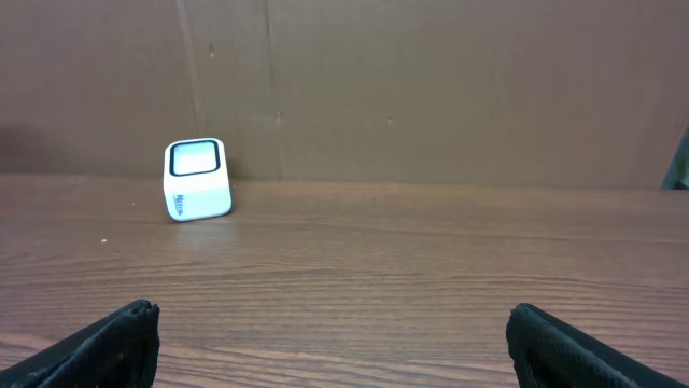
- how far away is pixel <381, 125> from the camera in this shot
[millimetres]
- About 595 mm
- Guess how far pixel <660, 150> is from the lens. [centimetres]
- About 56.8 cm
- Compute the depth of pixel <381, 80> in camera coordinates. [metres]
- About 0.563 m
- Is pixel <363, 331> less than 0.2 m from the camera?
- No
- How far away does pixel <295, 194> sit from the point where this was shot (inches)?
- About 23.4 in
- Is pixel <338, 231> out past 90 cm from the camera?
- No
